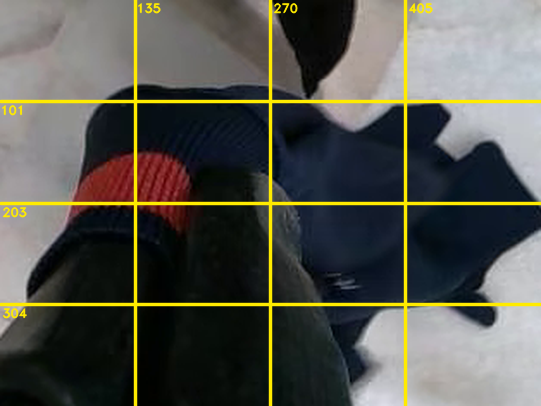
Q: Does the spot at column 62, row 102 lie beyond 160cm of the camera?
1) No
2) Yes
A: 1) No
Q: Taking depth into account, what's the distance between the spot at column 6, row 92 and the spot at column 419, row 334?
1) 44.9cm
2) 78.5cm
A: 1) 44.9cm
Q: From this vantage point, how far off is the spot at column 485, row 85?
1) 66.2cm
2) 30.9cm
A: 1) 66.2cm
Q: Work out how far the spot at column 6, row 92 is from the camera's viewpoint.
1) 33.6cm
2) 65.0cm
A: 2) 65.0cm
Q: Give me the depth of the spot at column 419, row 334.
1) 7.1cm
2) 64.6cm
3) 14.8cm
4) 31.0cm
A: 2) 64.6cm
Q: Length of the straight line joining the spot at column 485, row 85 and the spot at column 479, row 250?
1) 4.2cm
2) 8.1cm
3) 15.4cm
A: 3) 15.4cm
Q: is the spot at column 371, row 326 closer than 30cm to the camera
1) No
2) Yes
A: 1) No
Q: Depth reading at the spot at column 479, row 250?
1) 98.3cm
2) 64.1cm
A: 2) 64.1cm
